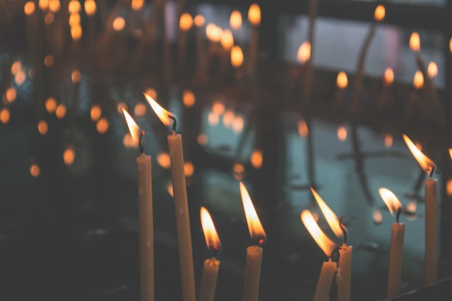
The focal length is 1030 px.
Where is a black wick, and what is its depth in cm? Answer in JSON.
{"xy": [343, 229], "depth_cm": 54.7}
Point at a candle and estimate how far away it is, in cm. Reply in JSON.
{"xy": [429, 213], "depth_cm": 60.7}
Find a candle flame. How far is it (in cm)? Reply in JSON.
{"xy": [251, 217], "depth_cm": 55.6}
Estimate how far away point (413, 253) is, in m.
0.753
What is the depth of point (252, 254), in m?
0.535
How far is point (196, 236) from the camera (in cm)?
79.8
